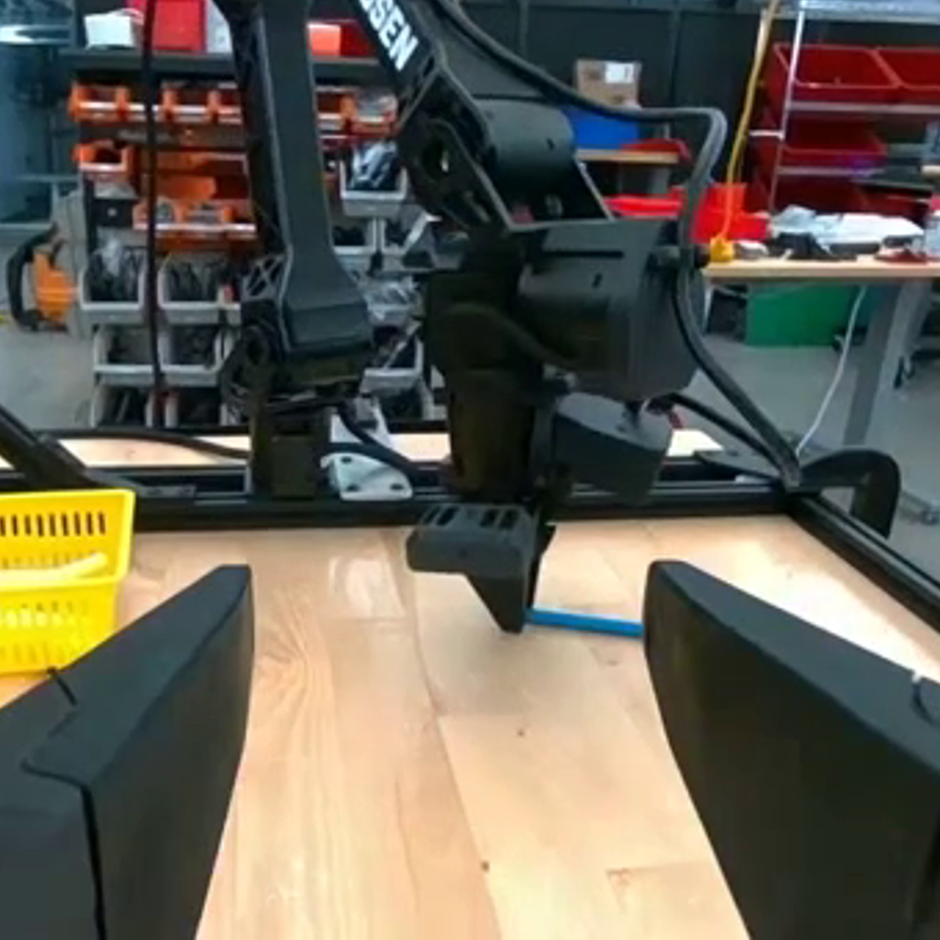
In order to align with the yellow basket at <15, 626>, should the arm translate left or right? My answer: left.
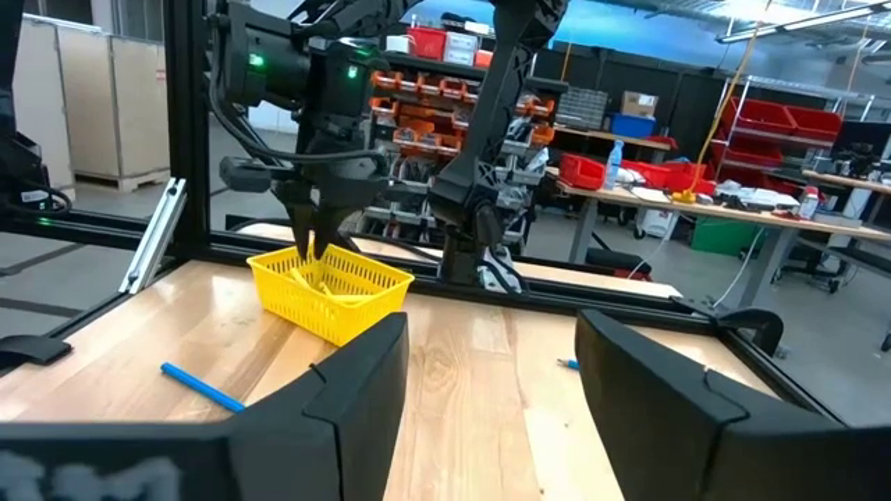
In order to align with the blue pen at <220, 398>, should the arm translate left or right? My answer: left.
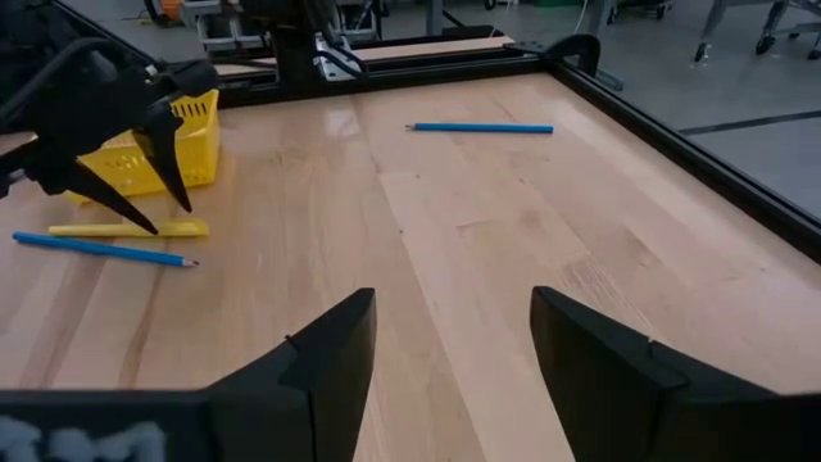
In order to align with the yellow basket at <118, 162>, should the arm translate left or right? My answer: left.
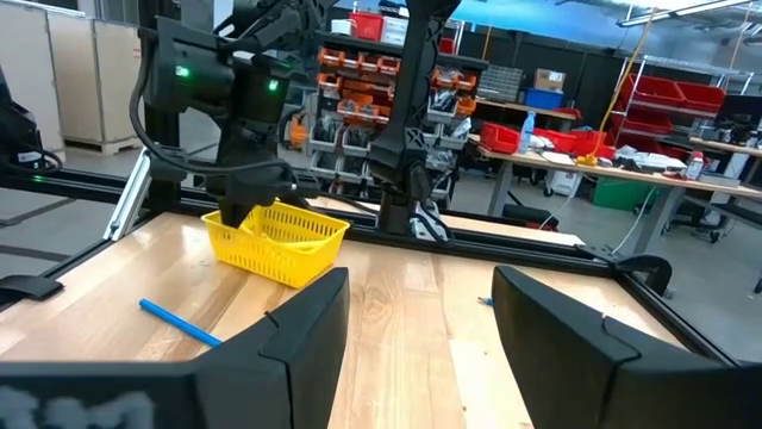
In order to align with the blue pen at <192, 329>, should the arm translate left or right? My answer: left.
